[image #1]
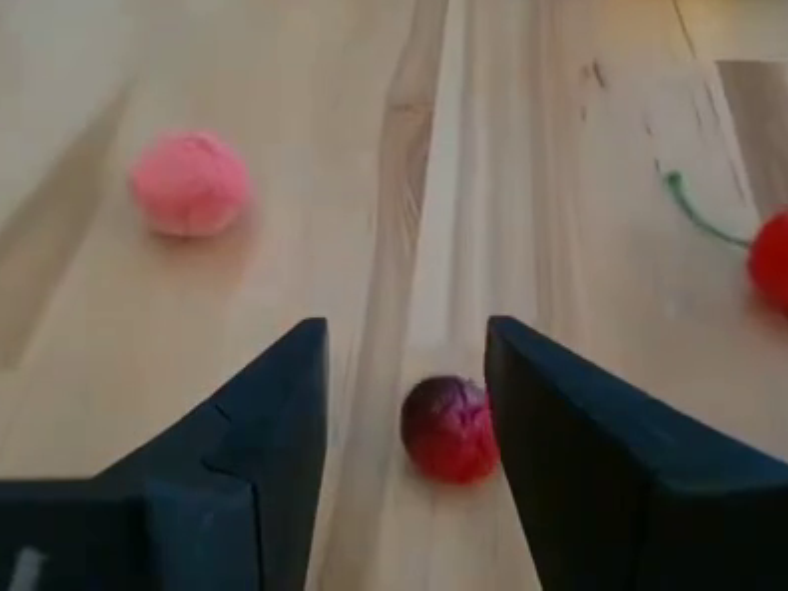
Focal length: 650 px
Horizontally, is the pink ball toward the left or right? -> left
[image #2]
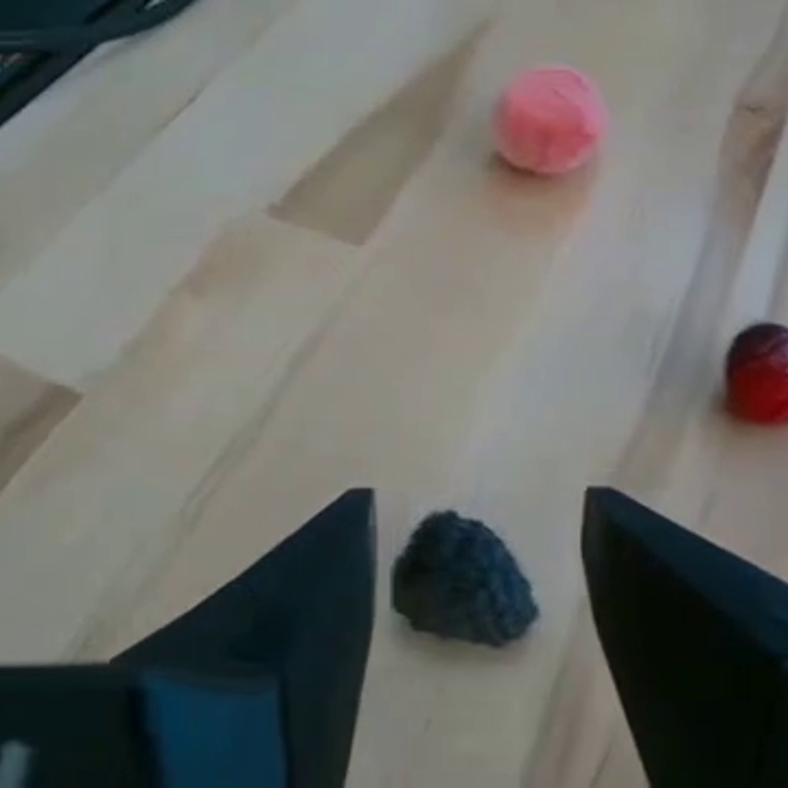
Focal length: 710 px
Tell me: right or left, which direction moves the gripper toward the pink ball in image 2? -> right
